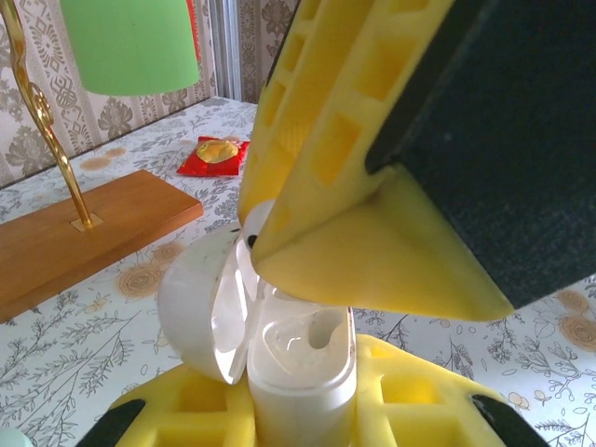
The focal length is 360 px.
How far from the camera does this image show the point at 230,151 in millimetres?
525

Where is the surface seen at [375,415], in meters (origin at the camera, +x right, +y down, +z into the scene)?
(0.012, 0.030, 0.057)

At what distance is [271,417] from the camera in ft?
0.197

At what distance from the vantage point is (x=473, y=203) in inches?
1.60

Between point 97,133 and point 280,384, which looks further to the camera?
point 97,133

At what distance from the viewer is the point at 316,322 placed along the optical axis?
0.077 m

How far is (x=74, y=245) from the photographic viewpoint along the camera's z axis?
0.353 m

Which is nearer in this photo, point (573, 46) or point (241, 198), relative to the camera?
point (573, 46)

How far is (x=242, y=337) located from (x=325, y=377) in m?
0.017

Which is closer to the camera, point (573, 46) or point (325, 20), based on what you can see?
point (573, 46)

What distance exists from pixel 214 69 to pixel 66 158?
510 mm

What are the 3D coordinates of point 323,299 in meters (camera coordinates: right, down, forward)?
(0.004, 0.013, 0.064)

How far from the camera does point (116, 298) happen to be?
0.324 m

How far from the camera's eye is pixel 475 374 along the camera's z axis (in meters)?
0.277

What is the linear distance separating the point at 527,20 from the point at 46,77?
605mm

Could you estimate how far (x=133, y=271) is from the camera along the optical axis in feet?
1.153

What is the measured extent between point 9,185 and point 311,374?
570 mm

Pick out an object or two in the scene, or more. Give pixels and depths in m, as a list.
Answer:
- white charging case (303,372): 0.062 m
- empty socket (324,334): 0.075 m
